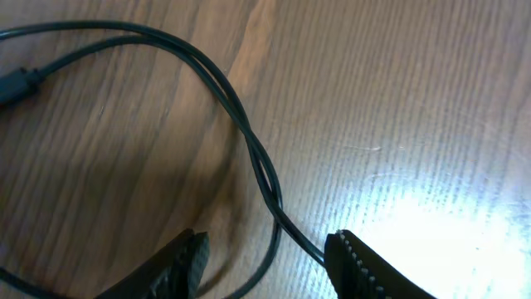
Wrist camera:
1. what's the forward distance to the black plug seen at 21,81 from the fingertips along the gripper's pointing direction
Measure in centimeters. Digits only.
7.6
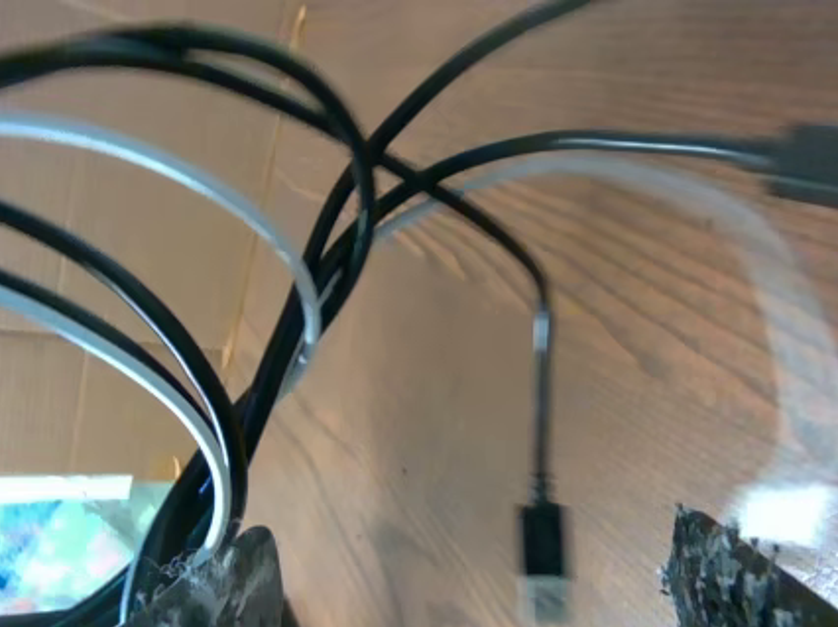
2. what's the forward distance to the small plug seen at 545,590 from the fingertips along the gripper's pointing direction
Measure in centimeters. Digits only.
18.7
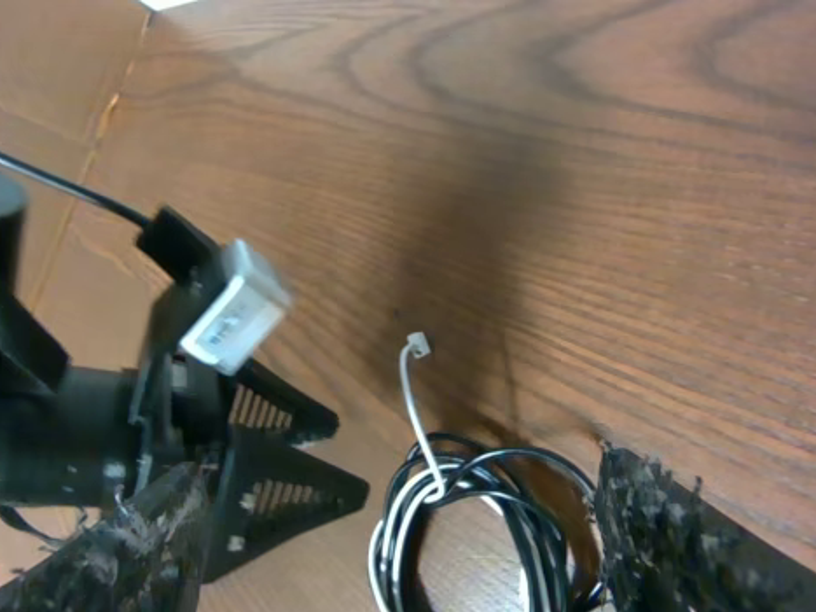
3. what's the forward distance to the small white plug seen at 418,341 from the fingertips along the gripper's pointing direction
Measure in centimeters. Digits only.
22.3
